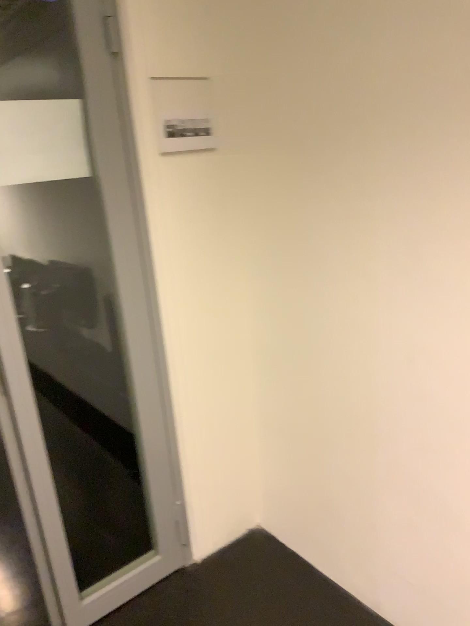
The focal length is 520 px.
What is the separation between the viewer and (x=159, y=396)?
5.84ft

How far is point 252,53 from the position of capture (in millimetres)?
1525

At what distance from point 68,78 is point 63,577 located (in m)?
2.11

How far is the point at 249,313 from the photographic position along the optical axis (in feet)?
6.00

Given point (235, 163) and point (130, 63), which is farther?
point (235, 163)

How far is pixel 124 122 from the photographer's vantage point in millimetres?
1534

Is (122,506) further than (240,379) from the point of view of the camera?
Yes

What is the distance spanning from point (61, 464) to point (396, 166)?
2.28 meters

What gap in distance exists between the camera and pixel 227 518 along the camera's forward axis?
207 centimetres

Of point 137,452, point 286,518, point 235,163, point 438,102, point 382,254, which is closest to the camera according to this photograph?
point 438,102

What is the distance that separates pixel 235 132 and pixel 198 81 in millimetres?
187

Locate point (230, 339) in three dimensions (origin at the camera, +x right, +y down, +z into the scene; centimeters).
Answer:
(-1, 12, 186)

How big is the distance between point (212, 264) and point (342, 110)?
69cm

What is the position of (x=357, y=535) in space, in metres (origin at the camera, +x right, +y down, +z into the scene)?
(0.40, 0.74, 1.69)

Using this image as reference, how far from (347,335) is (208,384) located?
2.03 feet

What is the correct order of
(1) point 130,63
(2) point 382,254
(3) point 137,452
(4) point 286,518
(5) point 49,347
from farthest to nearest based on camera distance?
(5) point 49,347 → (4) point 286,518 → (3) point 137,452 → (1) point 130,63 → (2) point 382,254

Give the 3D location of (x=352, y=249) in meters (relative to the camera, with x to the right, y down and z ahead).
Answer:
(0.32, -0.15, 1.42)

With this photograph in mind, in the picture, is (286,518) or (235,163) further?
(286,518)

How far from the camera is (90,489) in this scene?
2.50m

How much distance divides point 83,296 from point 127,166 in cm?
139

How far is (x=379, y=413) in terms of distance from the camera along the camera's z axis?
4.90 ft

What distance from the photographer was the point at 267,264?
1.73 metres

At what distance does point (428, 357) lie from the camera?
4.39 ft
